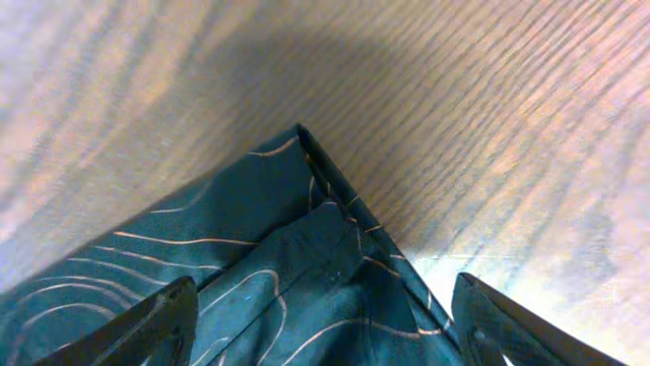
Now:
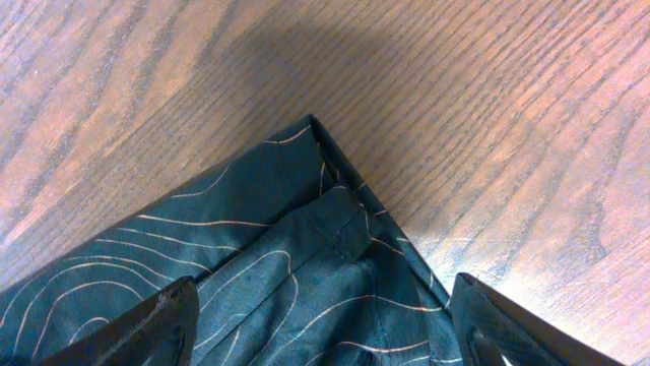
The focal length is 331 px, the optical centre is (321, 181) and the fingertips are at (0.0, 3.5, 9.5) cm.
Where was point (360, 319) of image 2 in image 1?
[352, 345]
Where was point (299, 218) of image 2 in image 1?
[286, 235]
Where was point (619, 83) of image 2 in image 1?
[627, 89]
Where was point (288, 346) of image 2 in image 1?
out of view
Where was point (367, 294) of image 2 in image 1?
[360, 317]
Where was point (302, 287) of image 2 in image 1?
[290, 309]
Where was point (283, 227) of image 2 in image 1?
[270, 245]
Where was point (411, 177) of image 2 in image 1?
[407, 190]
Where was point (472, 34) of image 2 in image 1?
[471, 36]
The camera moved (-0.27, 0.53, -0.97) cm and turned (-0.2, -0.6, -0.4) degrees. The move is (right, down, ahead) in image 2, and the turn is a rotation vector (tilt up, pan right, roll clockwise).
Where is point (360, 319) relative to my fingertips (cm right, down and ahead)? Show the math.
Match in image 1: (352, 345)
Lens distortion: small
Corrected for the turn = (352, 345) rotated by (0.2, 0.6, 0.4) degrees = (354, 344)
Parallax in y = 344 − 319 = 25 px
Pixels from centre = 344 − 181 = 163 px
Depth = (focal length × move down − pixels from centre × move ahead) ÷ parallax = (331 × 0.53 − 163 × (-0.97)) ÷ 25 = (175.43 − (-158.11)) ÷ 25 = 333.54 ÷ 25 = 13.3 cm
Right of the camera = (x − centre x) × depth ÷ focal length = (360 − 321) × 13.3 ÷ 331 = 1.6 cm
Down from the camera = (y − centre y) × depth ÷ focal length = (319 − 181) × 13.3 ÷ 331 = 5.5 cm
From the fingertips = (right, down, depth) − fingertips = (1.6, 5.5, 13.3) − (0.0, 3.5, 9.5) = (1.6, 2.0, 3.8) cm
Between the fingers? no
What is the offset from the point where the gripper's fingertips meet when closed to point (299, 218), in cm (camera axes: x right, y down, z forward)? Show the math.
Match in image 1: (286, 235)
Lens distortion: small
Corrected for the turn = (286, 235) rotated by (0.2, 0.6, 0.4) degrees = (289, 234)
Parallax in y = 234 − 218 = 16 px
Pixels from centre = 234 − 181 = 53 px
Depth = (focal length × move down − pixels from centre × move ahead) ÷ parallax = (331 × 0.53 − 53 × (-0.97)) ÷ 16 = (175.43 − (-51.41)) ÷ 16 = 226.84 ÷ 16 = 14.2 cm
Right of the camera = (x − centre x) × depth ÷ focal length = (299 − 321) × 14.2 ÷ 331 = -0.9 cm
Down from the camera = (y − centre y) × depth ÷ focal length = (218 − 181) × 14.2 ÷ 331 = 1.6 cm
From the fingertips = (right, down, depth) − fingertips = (-0.9, 1.6, 14.2) − (0.0, 3.5, 9.5) = (-0.9, -1.9, 4.7) cm
Between the fingers? no
